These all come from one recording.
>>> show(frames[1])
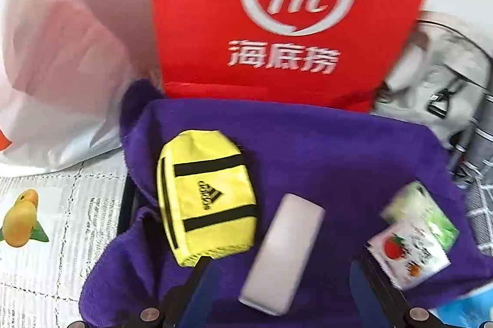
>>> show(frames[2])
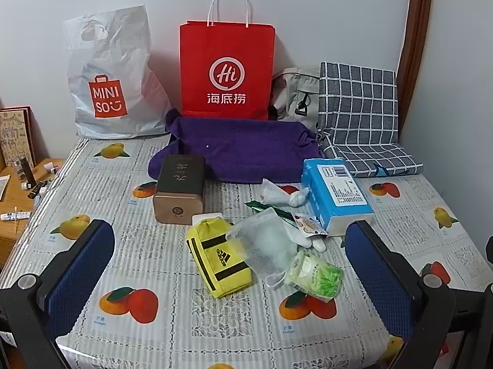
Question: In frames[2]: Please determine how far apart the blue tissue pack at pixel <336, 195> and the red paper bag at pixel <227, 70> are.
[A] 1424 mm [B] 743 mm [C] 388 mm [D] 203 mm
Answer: [C] 388 mm

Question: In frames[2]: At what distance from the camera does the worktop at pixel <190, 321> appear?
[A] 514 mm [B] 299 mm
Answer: [B] 299 mm

